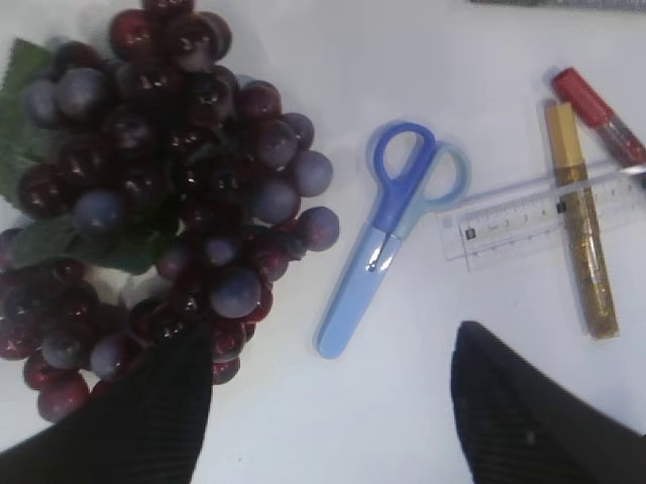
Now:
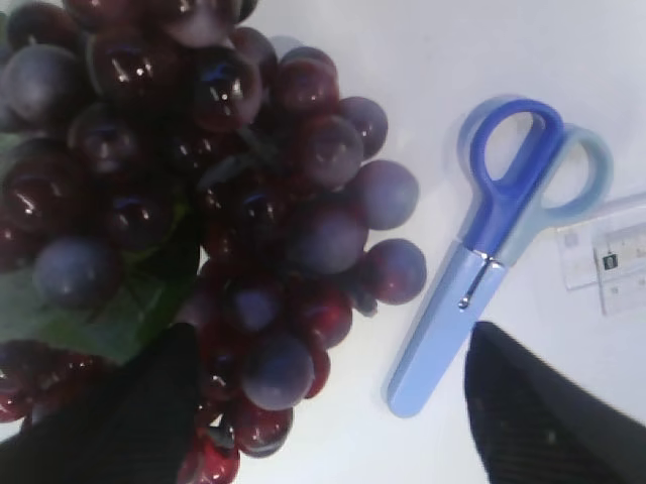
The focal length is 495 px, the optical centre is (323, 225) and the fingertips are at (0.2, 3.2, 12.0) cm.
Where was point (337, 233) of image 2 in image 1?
[278, 193]
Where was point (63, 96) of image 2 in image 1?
[97, 102]
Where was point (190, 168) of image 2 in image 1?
[179, 152]
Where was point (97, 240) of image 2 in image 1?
[118, 194]
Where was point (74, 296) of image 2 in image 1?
[101, 228]
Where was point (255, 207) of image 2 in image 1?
[224, 178]
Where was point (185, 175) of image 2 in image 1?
[174, 160]
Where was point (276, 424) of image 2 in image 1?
[231, 341]
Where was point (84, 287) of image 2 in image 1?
[108, 223]
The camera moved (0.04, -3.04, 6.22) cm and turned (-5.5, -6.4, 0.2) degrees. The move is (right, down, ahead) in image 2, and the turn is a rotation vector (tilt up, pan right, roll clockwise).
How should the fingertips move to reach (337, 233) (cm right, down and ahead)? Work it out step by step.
In image 1: (278, 193)
Lens distortion: small
Without the rotation = (278, 193) rotated by (5.5, 6.4, -0.2) degrees = (333, 145)
Shift in y = 145 - 233 = -88 px
Pixels from centre = 145 - 225 = -80 px
Depth = (focal length · move down - pixels from centre · move ahead) / shift = (495 · (-3.04) - (-80) · 6.22) / (-88) = (-1504.8 - (-497.6)) / (-88) = -1007.2 / (-88) = 11.4 cm
Right of the camera = (x - centre x) · depth / focal length = (337 - 323) · 11.4 / 495 = 0.3 cm
Down from the camera = (y - centre y) · depth / focal length = (233 - 225) · 11.4 / 495 = 0.2 cm
From the fingertips = (right, down, depth) - fingertips = (0.3, 0.2, 11.4) - (0.2, 3.2, 12.0) = (0.1, -3.0, -0.6) cm
Would closing now pinch that exact spot? no
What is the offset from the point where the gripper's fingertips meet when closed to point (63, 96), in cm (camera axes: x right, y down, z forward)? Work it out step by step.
In image 1: (97, 102)
Lens distortion: small
Without the rotation = (97, 102) rotated by (5.5, 6.4, -0.2) degrees = (155, 57)
Shift in x = 155 - 63 = 92 px
Pixels from centre = 155 - 323 = -168 px
Depth = (focal length · move right - pixels from centre · move ahead) / shift = (495 · 0.04 - (-168) · 6.22) / 92 = (19.8 - (-1044.96)) / 92 = 1064.76 / 92 = 11.6 cm
Right of the camera = (x - centre x) · depth / focal length = (63 - 323) · 11.6 / 495 = -6.1 cm
Down from the camera = (y - centre y) · depth / focal length = (96 - 225) · 11.6 / 495 = -3.0 cm
From the fingertips = (right, down, depth) - fingertips = (-6.1, -3.0, 11.6) - (0.2, 3.2, 12.0) = (-6.3, -6.2, -0.4) cm
Would closing now pinch that exact spot? no
